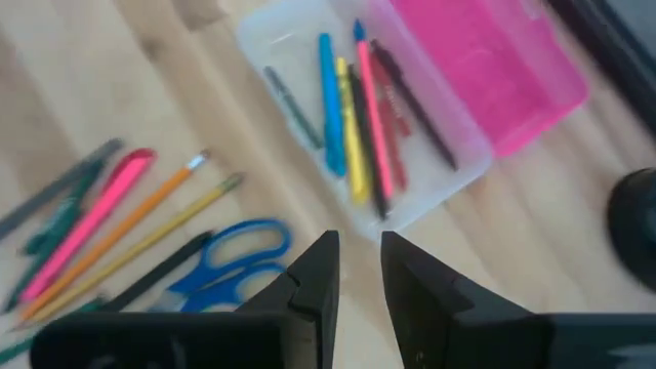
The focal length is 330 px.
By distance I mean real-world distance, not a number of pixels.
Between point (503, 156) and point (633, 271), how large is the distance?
0.528 feet

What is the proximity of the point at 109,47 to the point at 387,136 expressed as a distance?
0.851ft

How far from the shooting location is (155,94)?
287mm

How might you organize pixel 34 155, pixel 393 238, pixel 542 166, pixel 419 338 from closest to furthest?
pixel 419 338 < pixel 393 238 < pixel 34 155 < pixel 542 166

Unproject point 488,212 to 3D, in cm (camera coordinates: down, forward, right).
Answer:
(2.4, 31.1, 15.0)

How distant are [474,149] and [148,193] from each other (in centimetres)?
27.8

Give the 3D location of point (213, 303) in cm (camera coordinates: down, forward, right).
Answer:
(9.0, 25.5, -8.8)

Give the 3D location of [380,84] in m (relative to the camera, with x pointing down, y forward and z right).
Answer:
(-0.096, 0.310, 0.049)

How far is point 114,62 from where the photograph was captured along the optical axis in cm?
28.7

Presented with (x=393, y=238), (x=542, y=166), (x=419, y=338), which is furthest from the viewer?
(x=542, y=166)

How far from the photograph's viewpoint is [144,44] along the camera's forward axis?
0.966 ft

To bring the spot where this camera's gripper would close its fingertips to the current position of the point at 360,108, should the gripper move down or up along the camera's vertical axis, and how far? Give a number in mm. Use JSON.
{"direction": "up", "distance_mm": 89}

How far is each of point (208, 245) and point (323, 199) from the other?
101mm

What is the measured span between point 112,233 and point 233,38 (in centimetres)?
19.8

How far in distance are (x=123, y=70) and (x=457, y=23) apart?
325mm

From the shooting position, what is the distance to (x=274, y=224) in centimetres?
27.2

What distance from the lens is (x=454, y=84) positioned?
0.328 metres

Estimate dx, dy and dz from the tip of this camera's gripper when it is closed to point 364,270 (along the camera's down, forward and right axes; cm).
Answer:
(5.2, 17.4, 2.0)

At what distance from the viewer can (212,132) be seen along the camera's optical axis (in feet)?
0.944

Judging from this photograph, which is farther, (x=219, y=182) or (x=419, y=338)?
(x=219, y=182)

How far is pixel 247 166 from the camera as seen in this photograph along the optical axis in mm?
287

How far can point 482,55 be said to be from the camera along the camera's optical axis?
0.339 meters

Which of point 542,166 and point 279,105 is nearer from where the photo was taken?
point 279,105

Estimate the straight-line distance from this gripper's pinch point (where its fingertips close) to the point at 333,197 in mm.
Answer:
184

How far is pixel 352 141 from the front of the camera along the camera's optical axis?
0.288 m

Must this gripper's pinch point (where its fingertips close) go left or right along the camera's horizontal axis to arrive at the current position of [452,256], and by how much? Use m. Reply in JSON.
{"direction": "right", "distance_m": 0.101}

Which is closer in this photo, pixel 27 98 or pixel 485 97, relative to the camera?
pixel 27 98
